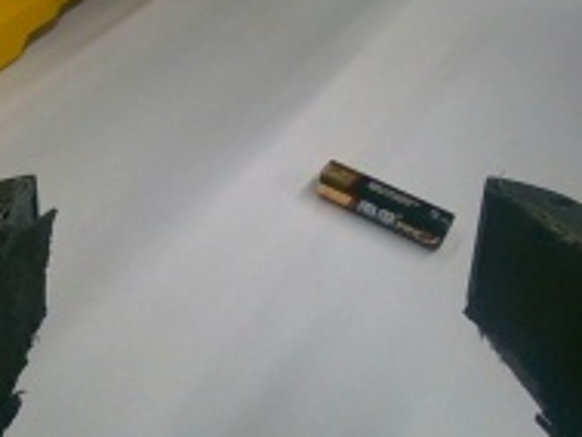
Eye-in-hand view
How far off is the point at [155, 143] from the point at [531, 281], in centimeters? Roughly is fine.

20 centimeters

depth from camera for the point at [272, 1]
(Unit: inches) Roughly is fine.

13 inches

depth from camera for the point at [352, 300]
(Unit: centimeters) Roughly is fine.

24 centimeters

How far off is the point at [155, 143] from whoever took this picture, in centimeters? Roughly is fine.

27 centimeters

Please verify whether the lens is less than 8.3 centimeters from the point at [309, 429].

no

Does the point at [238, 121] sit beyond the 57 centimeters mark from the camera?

no

